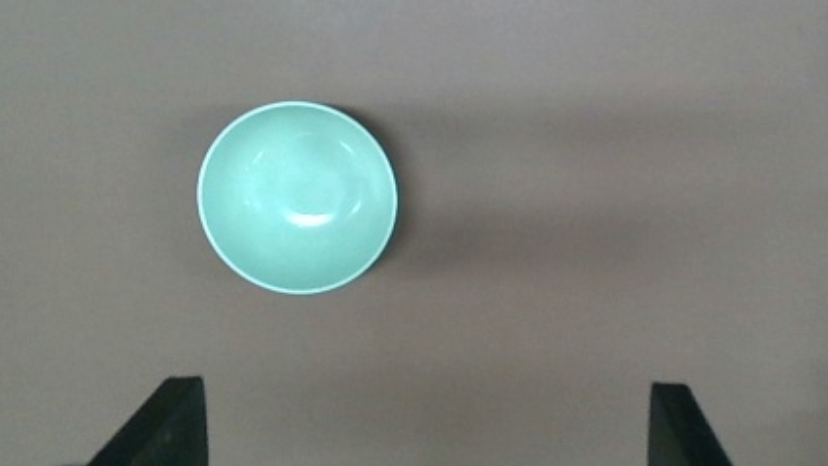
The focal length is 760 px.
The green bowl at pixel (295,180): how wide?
Roughly 136 mm.
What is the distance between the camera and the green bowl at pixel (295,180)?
554 mm or so.
